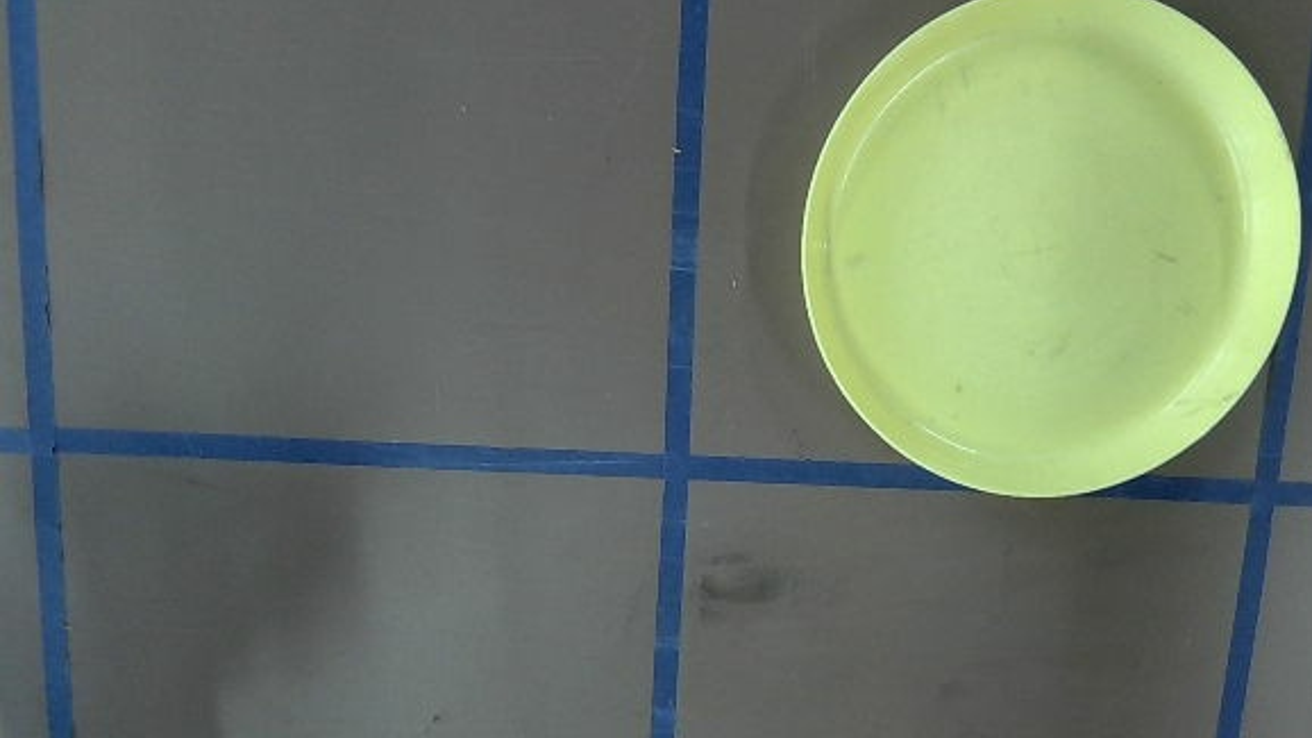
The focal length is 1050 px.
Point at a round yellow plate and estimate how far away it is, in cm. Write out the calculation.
Location: (1052, 230)
Edges: (804, 239), (1299, 239)
Apparent size = 1299 − 804 = 495 px
Actual size ≈ 18.5 cm
Distance from the camera = focal length × actual size ÷ apparent size = 1050 × 18.5 ÷ 495 = 39.2 cm
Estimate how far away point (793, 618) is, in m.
0.427
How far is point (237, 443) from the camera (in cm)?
40.5
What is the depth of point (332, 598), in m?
0.418
